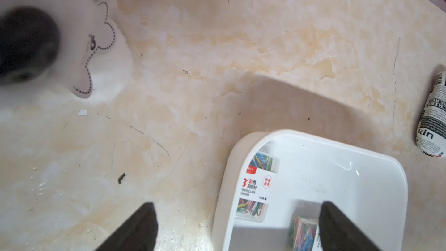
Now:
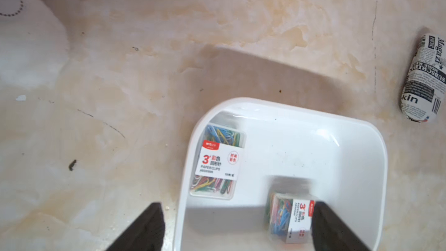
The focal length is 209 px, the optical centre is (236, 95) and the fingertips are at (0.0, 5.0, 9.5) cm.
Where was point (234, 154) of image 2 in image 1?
[268, 179]
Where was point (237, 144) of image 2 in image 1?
[270, 169]
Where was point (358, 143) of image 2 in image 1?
[380, 175]
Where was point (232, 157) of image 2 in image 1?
[266, 181]
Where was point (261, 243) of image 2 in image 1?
out of view
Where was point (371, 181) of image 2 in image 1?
[391, 212]
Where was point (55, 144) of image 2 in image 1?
[108, 157]
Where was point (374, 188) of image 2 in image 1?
[393, 219]
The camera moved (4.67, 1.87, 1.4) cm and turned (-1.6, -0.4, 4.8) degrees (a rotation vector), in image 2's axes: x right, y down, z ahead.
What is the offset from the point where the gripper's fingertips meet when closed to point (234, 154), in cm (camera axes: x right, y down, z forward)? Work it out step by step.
Same point in image 1: (268, 179)
Lens distortion: small
With the camera's turn undone = (268, 179) rotated by (1.6, 0.4, -4.8) degrees = (276, 169)
Disparity in x = 276 − 234 = 42 px
Pixels from centre = 276 − 236 = 40 px
Depth = (focal length × move right − pixels from centre × move ahead) ÷ disparity = (209 × 4.67 − 40 × 1.4) ÷ 42 = (976.03 − 56) ÷ 42 = 920.03 ÷ 42 = 21.9 cm
Right of the camera ≈ -0.2 cm
Down from the camera ≈ 5.8 cm
From the fingertips = (right, down, depth) − fingertips = (-0.2, 5.8, 21.9) − (0.0, 5.0, 9.5) = (-0.2, 0.8, 12.4) cm
If I closed now, would that point be between the fingertips? no
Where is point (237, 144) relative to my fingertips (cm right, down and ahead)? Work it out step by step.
Same point in image 1: (270, 169)
Lens distortion: small
With the camera's turn undone = (270, 169) rotated by (1.6, 0.4, -4.8) degrees = (277, 159)
Disparity in x = 277 − 237 = 40 px
Pixels from centre = 277 − 236 = 41 px
Depth = (focal length × move right − pixels from centre × move ahead) ÷ disparity = (209 × 4.67 − 41 × 1.4) ÷ 40 = (976.03 − 57.4) ÷ 40 = 918.63 ÷ 40 = 23.0 cm
Right of the camera ≈ 0.1 cm
Down from the camera ≈ 5.1 cm
From the fingertips = (right, down, depth) − fingertips = (0.1, 5.1, 23.0) − (0.0, 5.0, 9.5) = (0.1, 0.1, 13.5) cm
If I closed now, would that point be between the fingertips? no
